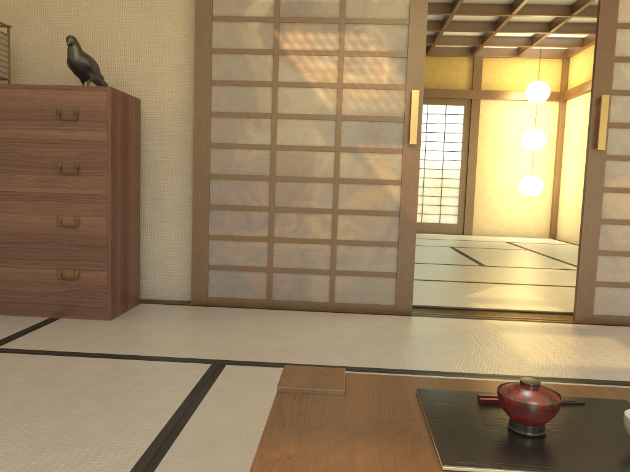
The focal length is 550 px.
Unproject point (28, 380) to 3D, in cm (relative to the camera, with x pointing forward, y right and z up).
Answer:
(197, -103, -52)

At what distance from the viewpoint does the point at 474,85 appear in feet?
29.0

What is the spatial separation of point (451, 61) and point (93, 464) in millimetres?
8682

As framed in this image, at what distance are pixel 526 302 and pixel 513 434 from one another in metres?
3.00

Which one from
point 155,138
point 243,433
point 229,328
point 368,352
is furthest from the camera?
point 155,138

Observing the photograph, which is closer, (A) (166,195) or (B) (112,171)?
(B) (112,171)

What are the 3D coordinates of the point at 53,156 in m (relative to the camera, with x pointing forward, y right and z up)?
(2.76, -1.33, 0.40)

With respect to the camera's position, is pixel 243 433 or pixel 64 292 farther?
pixel 64 292

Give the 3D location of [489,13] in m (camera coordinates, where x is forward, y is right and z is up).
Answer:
(6.70, 2.14, 2.73)

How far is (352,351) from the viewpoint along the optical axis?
2446 mm

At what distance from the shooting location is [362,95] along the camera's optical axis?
3.12 m

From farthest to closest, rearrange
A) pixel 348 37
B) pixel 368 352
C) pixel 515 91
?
pixel 515 91, pixel 348 37, pixel 368 352

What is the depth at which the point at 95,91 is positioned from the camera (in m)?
2.72

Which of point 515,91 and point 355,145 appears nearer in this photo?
point 355,145

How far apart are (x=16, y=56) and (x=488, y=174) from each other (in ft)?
24.1

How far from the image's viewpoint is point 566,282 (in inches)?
179

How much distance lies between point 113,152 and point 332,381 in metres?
2.13

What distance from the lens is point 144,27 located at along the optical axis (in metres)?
3.26

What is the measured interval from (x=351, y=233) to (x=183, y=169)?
1096mm

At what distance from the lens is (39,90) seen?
8.98 feet

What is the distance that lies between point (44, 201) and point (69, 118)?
1.45ft

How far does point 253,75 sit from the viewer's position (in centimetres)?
315

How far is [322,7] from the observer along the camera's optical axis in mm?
3092
